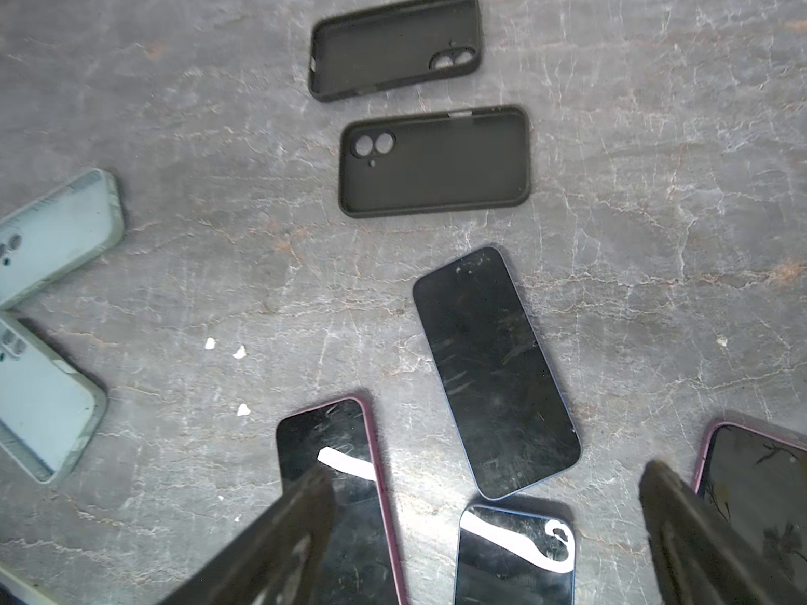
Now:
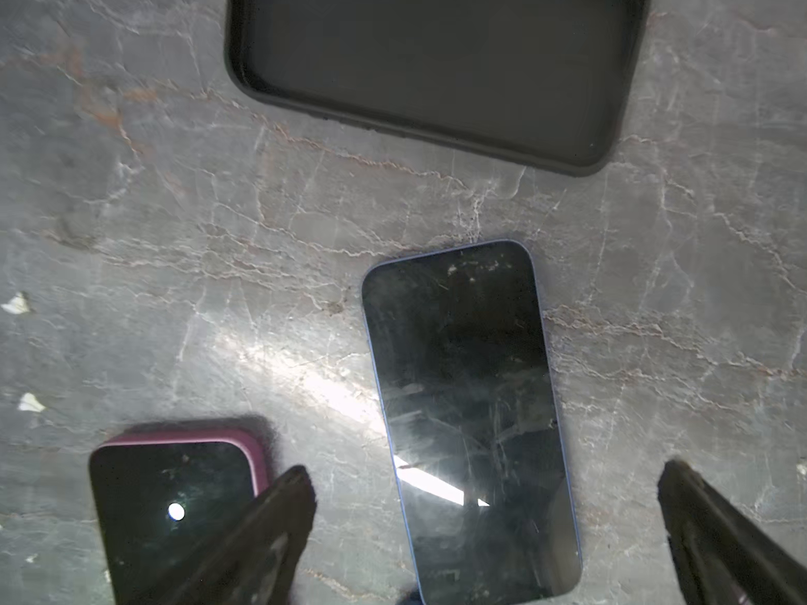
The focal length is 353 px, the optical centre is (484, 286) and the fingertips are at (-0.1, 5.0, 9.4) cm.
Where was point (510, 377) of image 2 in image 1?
[503, 321]
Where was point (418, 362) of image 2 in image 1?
[448, 325]
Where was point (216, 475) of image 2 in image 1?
[344, 422]
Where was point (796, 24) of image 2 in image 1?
[609, 103]
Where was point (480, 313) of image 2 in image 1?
[477, 289]
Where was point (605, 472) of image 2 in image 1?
[583, 376]
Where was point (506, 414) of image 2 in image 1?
[505, 344]
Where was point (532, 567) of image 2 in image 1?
[546, 447]
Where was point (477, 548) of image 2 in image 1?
[506, 439]
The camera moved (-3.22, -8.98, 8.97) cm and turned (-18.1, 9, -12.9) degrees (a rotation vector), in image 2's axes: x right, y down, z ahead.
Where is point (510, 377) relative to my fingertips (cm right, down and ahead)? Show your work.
Same point in image 1: (503, 321)
Lens distortion: small
Without the rotation = (503, 321) rotated by (18.1, -9, 12.9) degrees = (452, 206)
Disparity in y = 206 - 377 = -171 px
Pixels from centre = 206 - 286 = -80 px
Depth = (focal length × move down - pixels from centre × move ahead) / disparity = (353 × (-8.98) - (-80) × 8.97) / (-171) = (-3169.94 - (-717.6)) / (-171) = -2452.34 / (-171) = 14.3 cm
Right of the camera ≈ 1.0 cm
Down from the camera ≈ 3.4 cm
Offset = (right, down, depth) - fingertips = (1.0, 3.4, 14.3) - (-0.1, 5.0, 9.4) = (1.1, -1.6, 4.9) cm
Between the fingers? no
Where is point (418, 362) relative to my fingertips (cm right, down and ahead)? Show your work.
Same point in image 1: (448, 325)
Lens distortion: small
Without the rotation = (448, 325) rotated by (18.1, -9, 12.9) degrees = (394, 196)
Disparity in y = 196 - 362 = -166 px
Pixels from centre = 196 - 286 = -90 px
Depth = (focal length × move down - pixels from centre × move ahead) / disparity = (353 × (-8.98) - (-90) × 8.97) / (-166) = (-3169.94 - (-807.3)) / (-166) = -2362.64 / (-166) = 14.2 cm
Right of the camera ≈ -2.7 cm
Down from the camera ≈ 2.9 cm
Offset = (right, down, depth) - fingertips = (-2.7, 2.9, 14.2) - (-0.1, 5.0, 9.4) = (-2.6, -2.1, 4.8) cm
Between the fingers? no
